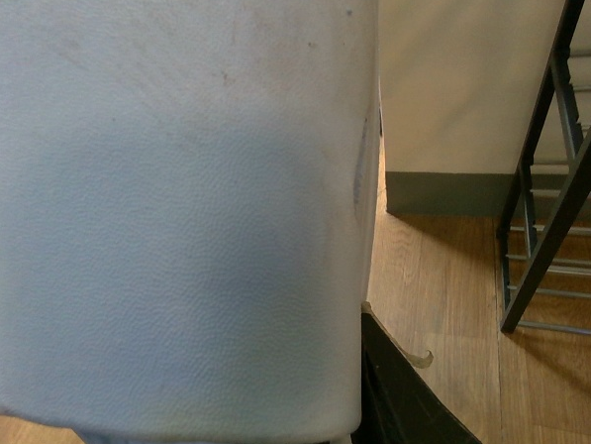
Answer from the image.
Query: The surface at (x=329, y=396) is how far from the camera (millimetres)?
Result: The camera is 62 mm from the surface at (x=329, y=396).
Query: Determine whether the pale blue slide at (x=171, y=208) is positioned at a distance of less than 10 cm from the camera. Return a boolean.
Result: true
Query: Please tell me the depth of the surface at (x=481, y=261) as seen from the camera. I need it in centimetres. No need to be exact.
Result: Its depth is about 66 cm.
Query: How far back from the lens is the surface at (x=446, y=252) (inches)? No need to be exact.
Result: Roughly 27 in from the viewpoint.
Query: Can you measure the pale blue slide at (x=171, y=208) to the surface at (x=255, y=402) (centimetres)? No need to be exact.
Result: roughly 3 cm
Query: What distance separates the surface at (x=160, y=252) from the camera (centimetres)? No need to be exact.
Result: It's about 6 cm away.
